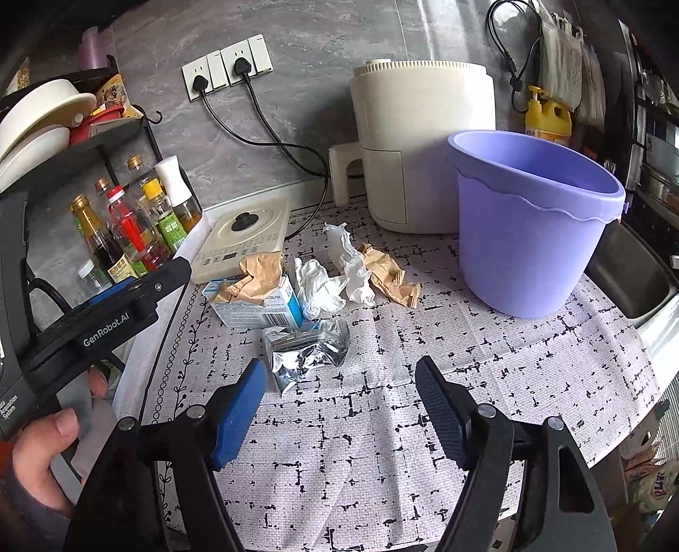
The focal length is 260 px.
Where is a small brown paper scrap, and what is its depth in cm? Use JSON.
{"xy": [387, 277], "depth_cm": 28.1}
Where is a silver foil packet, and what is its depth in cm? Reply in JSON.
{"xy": [319, 344], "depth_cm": 23.7}
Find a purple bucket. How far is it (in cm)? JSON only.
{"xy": [536, 204], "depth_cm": 13.5}
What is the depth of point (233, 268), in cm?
36.6
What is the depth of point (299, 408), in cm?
22.4
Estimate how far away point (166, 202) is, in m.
0.408
